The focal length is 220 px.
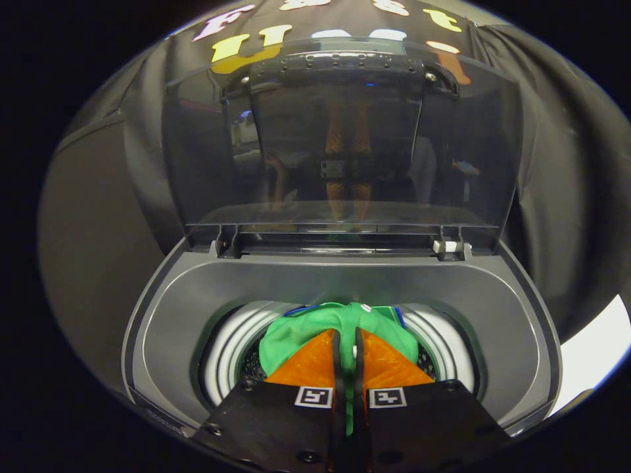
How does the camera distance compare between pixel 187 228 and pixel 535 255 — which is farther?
pixel 535 255

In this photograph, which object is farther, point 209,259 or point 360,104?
point 209,259

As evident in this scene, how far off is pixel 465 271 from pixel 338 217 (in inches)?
5.39

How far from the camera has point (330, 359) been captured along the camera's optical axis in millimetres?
97

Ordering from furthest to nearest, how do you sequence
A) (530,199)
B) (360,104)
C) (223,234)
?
1. (530,199)
2. (223,234)
3. (360,104)

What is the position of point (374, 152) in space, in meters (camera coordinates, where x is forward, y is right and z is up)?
(0.157, 0.045, 0.079)

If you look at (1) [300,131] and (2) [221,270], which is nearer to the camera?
(1) [300,131]

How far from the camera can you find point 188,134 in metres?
0.16

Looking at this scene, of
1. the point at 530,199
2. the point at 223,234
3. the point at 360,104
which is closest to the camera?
the point at 360,104

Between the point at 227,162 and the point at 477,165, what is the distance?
227 mm

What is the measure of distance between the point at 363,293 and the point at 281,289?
8.1 cm

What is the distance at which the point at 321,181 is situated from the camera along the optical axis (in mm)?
182

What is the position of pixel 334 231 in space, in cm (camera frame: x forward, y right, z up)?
(20.8, 1.8, 0.6)

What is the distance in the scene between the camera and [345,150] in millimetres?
161

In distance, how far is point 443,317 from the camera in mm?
188

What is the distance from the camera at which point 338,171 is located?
17.4cm

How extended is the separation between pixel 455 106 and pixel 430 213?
11.7 centimetres

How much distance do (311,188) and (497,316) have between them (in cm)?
22.4

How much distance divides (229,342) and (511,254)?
12.47 inches

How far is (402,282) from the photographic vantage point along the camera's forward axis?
18.4 centimetres

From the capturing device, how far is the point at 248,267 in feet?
0.65

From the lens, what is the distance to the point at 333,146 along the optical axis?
161mm

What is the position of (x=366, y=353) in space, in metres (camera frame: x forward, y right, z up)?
(0.099, 0.025, -0.074)
